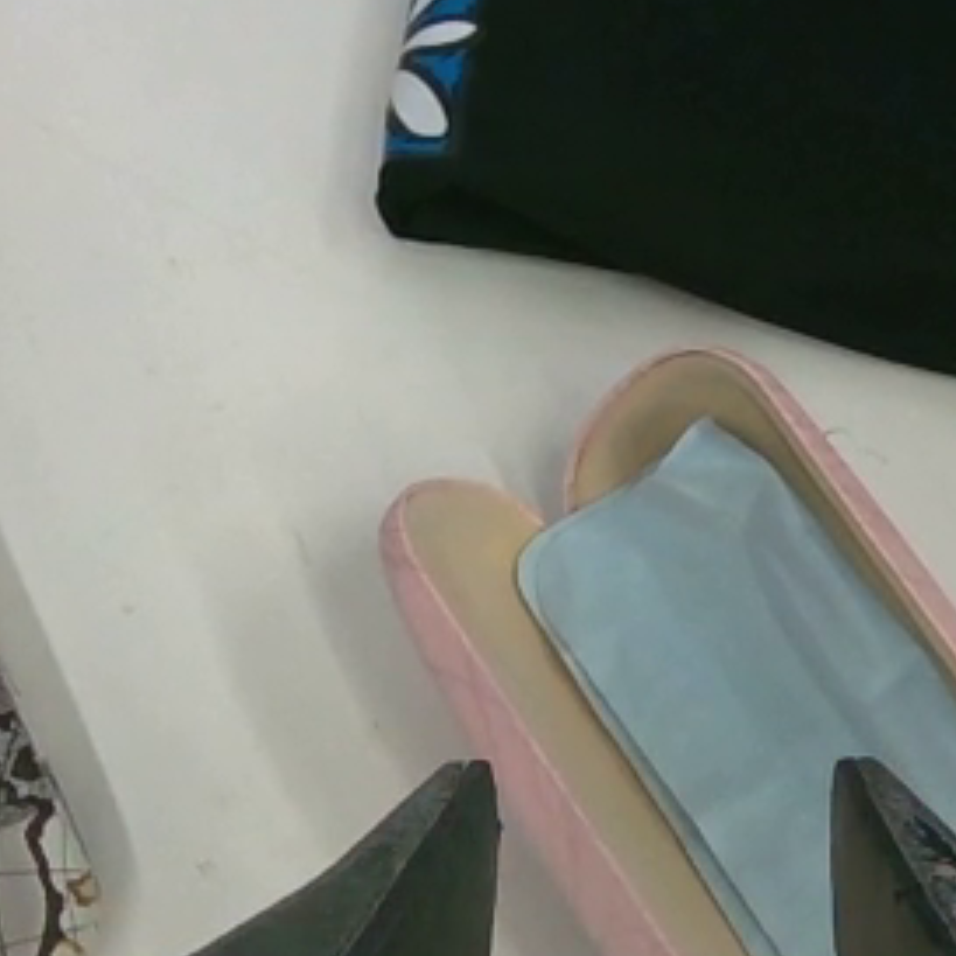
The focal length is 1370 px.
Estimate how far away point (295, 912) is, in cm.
10.0
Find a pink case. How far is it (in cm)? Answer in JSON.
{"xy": [576, 800], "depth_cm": 23.6}
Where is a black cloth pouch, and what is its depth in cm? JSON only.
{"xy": [873, 64], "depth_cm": 33.5}
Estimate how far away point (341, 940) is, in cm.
9.4
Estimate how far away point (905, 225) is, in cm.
32.4
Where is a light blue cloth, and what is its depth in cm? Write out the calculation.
Pixel: (695, 597)
Endpoints: (671, 821), (920, 646)
Apparent size = sqrt((920 - 671)**2 + (821 - 646)**2) = 304 px
Actual size ~ 6.3 cm
Depth = focal length * actual size / apparent size = 1370 * 6.3 / 304 = 28.4 cm
